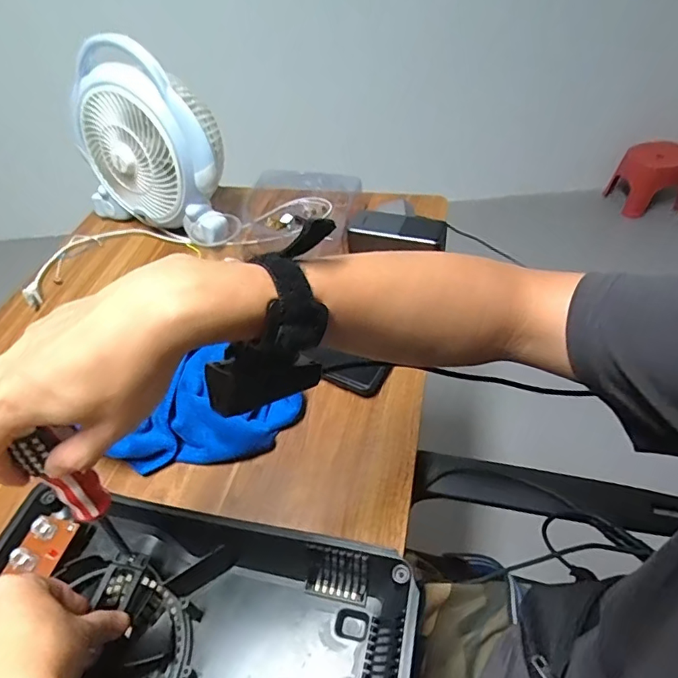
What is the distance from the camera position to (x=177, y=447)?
1.631 ft

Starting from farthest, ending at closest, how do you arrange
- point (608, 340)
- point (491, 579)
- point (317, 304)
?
point (491, 579) → point (608, 340) → point (317, 304)

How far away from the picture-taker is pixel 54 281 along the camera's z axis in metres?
0.733

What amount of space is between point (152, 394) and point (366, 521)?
0.262 meters

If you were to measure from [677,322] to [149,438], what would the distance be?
0.456m

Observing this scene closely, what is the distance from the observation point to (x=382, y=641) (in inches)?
14.30

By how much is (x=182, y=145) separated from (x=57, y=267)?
0.283 metres

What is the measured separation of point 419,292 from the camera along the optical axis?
0.302 metres

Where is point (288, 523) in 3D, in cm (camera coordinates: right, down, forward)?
(-4.6, 16.9, 45.3)

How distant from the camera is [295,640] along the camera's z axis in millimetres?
368

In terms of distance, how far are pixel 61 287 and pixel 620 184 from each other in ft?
5.594

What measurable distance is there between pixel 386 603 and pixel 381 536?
6.1cm

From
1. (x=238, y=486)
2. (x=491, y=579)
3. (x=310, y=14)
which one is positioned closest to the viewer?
(x=238, y=486)

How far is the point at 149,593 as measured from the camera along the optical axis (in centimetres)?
40.2

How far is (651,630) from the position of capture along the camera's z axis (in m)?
0.334

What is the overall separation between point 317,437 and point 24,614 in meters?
0.288

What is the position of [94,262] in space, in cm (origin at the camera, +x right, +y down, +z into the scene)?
(-37.7, -11.9, 76.0)

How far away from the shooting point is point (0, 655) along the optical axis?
0.251 meters

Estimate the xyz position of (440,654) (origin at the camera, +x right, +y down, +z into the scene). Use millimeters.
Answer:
(103, 320, 500)

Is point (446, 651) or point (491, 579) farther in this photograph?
point (491, 579)

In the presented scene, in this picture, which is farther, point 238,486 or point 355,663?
point 238,486

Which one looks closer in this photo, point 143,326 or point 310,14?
point 143,326

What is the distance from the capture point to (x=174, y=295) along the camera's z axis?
23.6 cm
